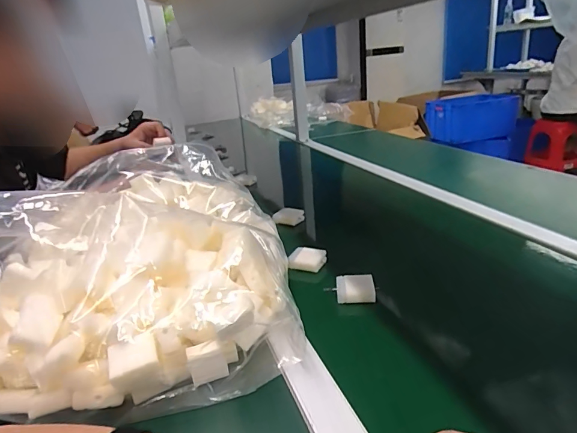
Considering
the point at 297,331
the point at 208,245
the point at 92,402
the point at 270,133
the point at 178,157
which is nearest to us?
the point at 92,402

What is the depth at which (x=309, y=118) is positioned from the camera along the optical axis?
169.6cm

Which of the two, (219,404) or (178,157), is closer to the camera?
(219,404)

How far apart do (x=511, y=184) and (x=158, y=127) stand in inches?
34.57

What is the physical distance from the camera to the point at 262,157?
1.875 meters

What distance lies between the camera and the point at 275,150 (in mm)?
1832

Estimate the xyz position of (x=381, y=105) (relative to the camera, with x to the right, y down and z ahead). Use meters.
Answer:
(0.494, -0.586, 2.153)

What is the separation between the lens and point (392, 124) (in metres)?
2.007

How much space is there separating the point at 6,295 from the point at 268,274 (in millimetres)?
302

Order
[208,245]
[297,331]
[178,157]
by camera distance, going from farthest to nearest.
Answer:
[178,157]
[208,245]
[297,331]

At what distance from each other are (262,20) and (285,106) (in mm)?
904

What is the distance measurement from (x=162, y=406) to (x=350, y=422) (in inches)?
6.71

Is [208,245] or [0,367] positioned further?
[208,245]

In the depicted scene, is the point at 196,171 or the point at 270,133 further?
the point at 270,133

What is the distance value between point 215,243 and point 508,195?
870 mm

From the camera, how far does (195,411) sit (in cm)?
37.2

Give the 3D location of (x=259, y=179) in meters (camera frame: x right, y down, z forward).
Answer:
(-0.140, -0.182, 2.004)

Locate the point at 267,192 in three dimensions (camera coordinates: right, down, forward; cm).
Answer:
(-10.8, -12.0, 205.4)

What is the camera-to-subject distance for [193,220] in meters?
0.496

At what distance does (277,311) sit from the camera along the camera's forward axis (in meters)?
0.448

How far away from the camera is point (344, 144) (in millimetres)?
1600

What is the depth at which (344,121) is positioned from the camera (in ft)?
5.831

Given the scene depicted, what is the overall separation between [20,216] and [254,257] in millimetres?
237
